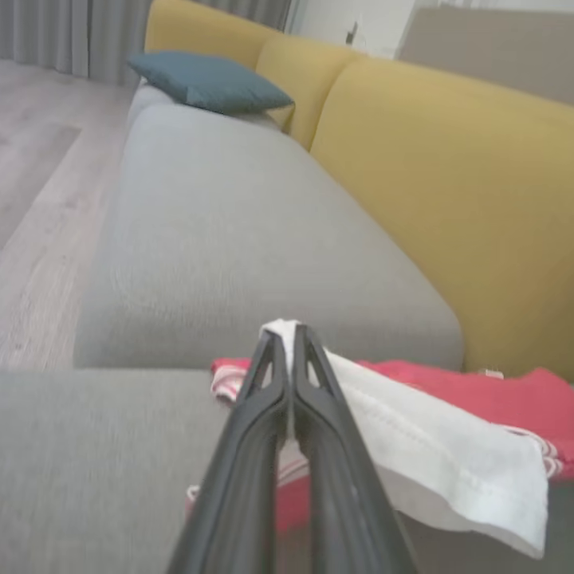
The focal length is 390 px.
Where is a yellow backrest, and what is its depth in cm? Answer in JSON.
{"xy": [518, 207], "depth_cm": 61.1}
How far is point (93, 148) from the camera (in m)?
1.721
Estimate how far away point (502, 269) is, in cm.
62.6
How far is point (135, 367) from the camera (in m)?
0.443
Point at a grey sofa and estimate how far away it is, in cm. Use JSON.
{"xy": [222, 216], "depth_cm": 61.5}
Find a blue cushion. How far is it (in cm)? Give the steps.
Position in the image: (207, 79)
Edge pixels: (128, 61), (293, 104)
Span in pixels = √((293 − 128)² + (104 − 61)²) = 171 px
Actual span ≈ 63.7 cm
Depth = focal length × actual span / span in pixels = 390 × 63.7 / 171 = 145.3 cm
